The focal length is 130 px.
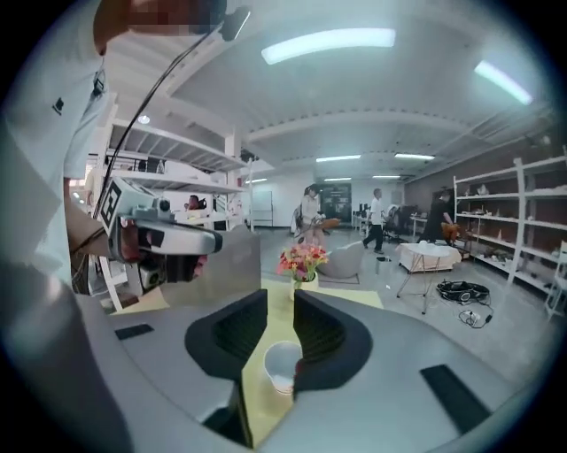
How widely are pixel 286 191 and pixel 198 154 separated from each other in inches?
186.32

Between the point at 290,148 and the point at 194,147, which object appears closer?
the point at 194,147

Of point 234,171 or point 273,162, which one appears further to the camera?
point 273,162

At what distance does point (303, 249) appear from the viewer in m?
0.43

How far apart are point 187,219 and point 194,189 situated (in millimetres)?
713

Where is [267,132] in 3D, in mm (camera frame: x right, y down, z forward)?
(-318, -2083, 2658)

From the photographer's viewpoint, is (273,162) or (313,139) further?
(273,162)

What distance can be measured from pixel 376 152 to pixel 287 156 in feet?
9.91

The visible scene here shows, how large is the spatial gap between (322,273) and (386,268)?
1.16 m

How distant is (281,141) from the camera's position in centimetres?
329.6

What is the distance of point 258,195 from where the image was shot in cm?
644.7

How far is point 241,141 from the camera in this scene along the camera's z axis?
2777mm

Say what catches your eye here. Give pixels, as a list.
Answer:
- cup (282, 364)

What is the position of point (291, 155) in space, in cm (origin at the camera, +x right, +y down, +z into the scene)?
(31.0, -237.8, 428.5)

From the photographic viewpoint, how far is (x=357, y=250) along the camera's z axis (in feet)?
6.51

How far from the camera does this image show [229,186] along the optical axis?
1811 mm

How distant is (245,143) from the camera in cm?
295.3

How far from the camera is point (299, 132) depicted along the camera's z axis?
112.89 inches
